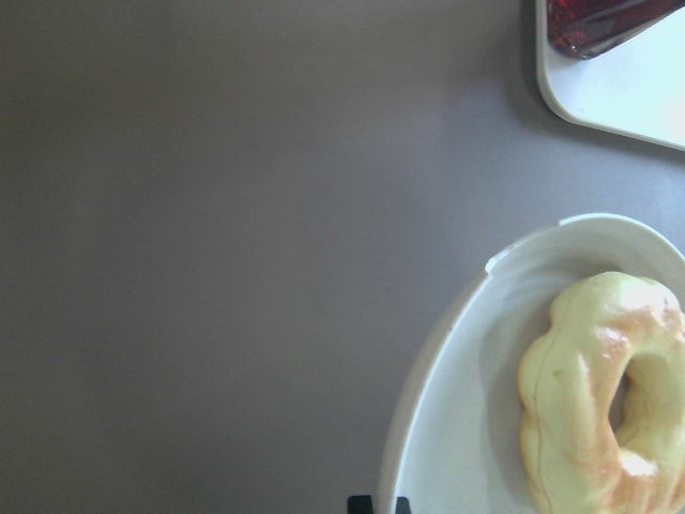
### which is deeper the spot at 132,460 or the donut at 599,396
The spot at 132,460

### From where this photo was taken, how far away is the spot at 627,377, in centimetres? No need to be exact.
Approximately 19 centimetres

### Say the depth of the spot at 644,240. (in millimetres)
Approximately 195 millimetres

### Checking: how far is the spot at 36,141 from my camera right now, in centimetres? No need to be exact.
Approximately 22 centimetres

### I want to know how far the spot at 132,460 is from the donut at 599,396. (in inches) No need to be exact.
Approximately 8 inches

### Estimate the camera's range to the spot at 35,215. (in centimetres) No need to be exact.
Approximately 22 centimetres

